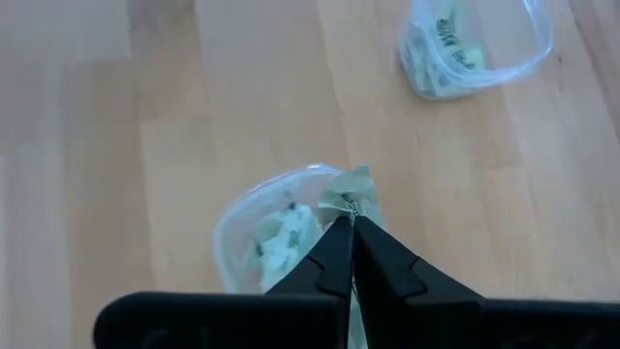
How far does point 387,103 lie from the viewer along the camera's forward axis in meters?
0.24

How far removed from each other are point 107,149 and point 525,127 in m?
0.31

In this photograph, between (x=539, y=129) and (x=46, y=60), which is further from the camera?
(x=539, y=129)

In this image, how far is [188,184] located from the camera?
20.8cm

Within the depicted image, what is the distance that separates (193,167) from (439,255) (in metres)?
0.18

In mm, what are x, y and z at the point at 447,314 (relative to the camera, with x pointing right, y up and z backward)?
(17, -18, -41)

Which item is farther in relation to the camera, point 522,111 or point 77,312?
point 522,111

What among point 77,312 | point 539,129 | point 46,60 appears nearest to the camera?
point 77,312

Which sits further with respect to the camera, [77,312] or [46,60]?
[46,60]

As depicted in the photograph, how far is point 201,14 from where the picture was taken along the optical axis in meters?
0.23

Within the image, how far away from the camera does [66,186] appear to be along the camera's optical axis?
0.646 ft

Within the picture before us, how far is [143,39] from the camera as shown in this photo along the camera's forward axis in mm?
222

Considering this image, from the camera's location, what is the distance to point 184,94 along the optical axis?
220 mm

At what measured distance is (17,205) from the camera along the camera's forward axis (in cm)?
19.1

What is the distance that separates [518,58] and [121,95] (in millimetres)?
311

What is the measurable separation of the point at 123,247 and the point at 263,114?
0.411 ft

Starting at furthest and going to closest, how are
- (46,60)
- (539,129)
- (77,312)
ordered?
(539,129), (46,60), (77,312)

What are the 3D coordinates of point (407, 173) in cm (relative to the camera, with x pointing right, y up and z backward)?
(7.0, 0.4, -23.2)

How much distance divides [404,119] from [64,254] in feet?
0.80

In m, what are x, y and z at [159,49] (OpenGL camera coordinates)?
(-0.110, 0.092, -0.223)

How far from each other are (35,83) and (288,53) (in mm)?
172

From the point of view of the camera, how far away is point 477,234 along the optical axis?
23.0 cm

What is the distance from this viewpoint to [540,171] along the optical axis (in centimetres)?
24.8
